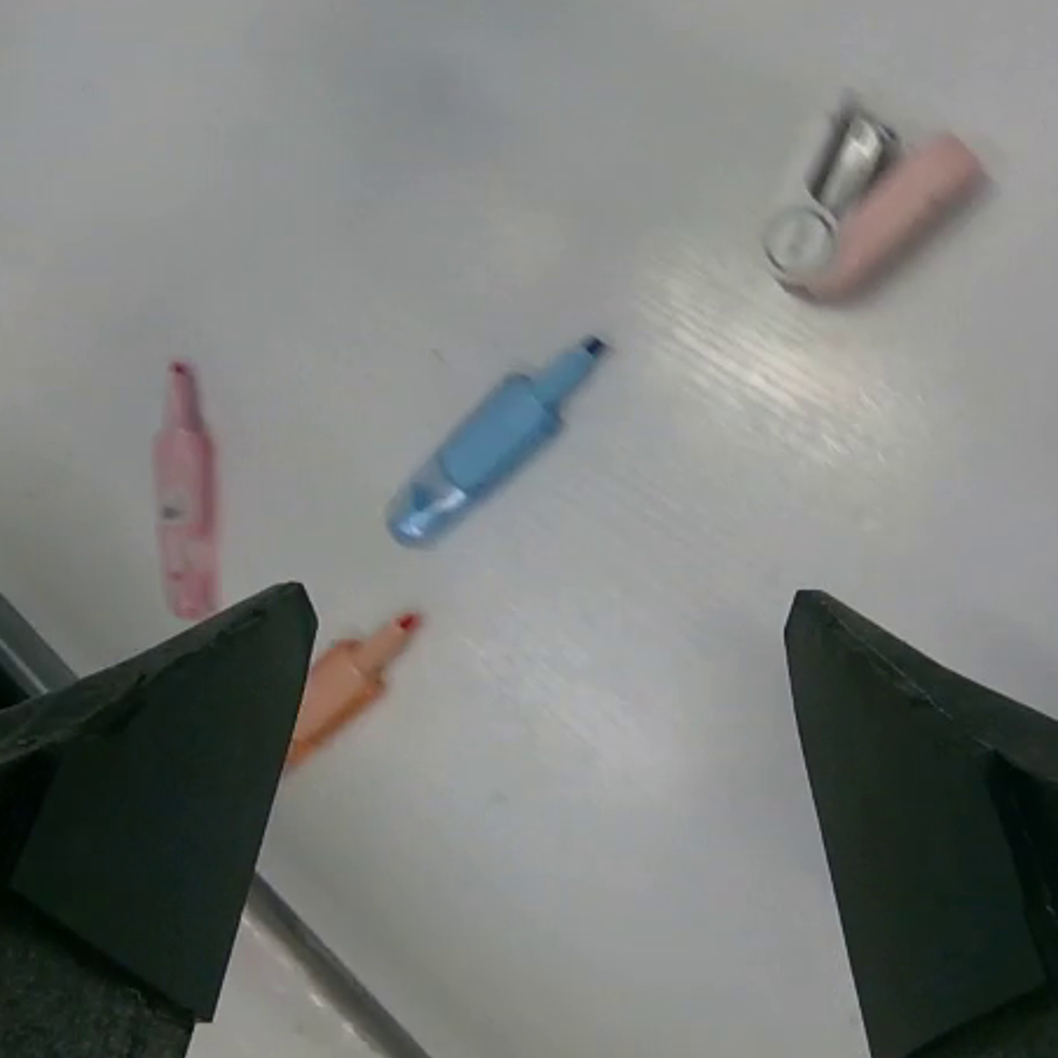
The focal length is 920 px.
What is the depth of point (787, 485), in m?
0.32
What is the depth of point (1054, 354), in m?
0.28
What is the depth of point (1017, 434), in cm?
28.9
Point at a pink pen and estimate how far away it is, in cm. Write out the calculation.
Pixel: (181, 445)
Edges: (159, 491), (215, 489)
Size in the image = √((215 - 159)² + (491 - 489)²) = 56 px
Physical size ≈ 2.5 cm
Depth = focal length × physical size / size in the image = 920 × 2.5 / 56 = 41.1 cm
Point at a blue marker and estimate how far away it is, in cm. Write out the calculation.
Pixel: (516, 422)
Edges: (396, 539), (595, 340)
Size in the image = √((595 - 396)² + (539 - 340)²) = 281 px
Physical size ≈ 11.1 cm
Depth = focal length × physical size / size in the image = 920 × 11.1 / 281 = 36.3 cm
